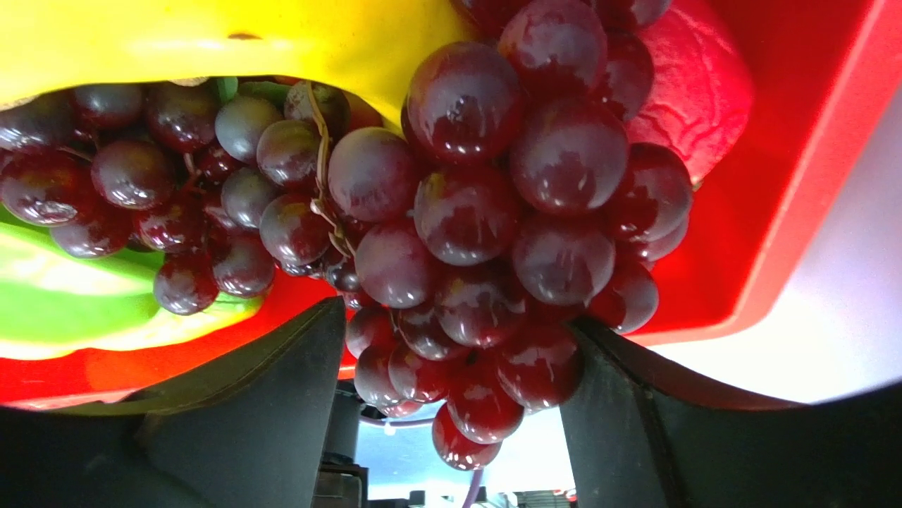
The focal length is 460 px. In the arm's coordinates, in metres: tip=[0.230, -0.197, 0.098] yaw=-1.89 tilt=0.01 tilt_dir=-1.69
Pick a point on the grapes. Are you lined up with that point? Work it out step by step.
Grapes: pixel (476, 202)
Where the gripper would land: (443, 304)
Gap right in the picture ≈ 0.007 m
Gap up in the picture ≈ 0.064 m
Picture right, in the arm's axes = (cos(yaw), sin(yaw)) = (cos(-1.89), sin(-1.89)) = (-0.314, -0.949)
Picture up, in the arm's axes = (-sin(yaw), cos(yaw)) = (0.949, -0.314)
Move = gap right × picture right + gap up × picture up = 0.007 × (-0.314, -0.949) + 0.064 × (0.949, -0.314) = (0.059, -0.027) m
Goal = tip + move = (0.230, -0.197) + (0.059, -0.027) = (0.289, -0.224) m
Distance to move = √(0.059² + (-0.027)²) = 0.065 m
Lined up (within 0.02 m)? 0.065 ≥ 0.02, so no
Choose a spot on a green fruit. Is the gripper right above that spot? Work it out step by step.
Green fruit: pixel (63, 296)
Where the gripper would land: (443, 304)
Gap right in the picture ≈ -0.133 m
Gap up in the picture ≈ -0.004 m
Picture right, in the arm's axes = (cos(yaw), sin(yaw)) = (cos(-1.89), sin(-1.89)) = (-0.314, -0.949)
Picture up, in the arm's axes = (-sin(yaw), cos(yaw)) = (0.949, -0.314)
Move = gap right × picture right + gap up × picture up = -0.133 × (-0.314, -0.949) + (-0.004) × (0.949, -0.314) = (0.038, 0.127) m
Goal = tip + move = (0.230, -0.197) + (0.038, 0.127) = (0.268, -0.070) m
Distance to move = √(0.038² + 0.127²) = 0.133 m
Lined up (within 0.02 m)? 0.133 ≥ 0.02, so no
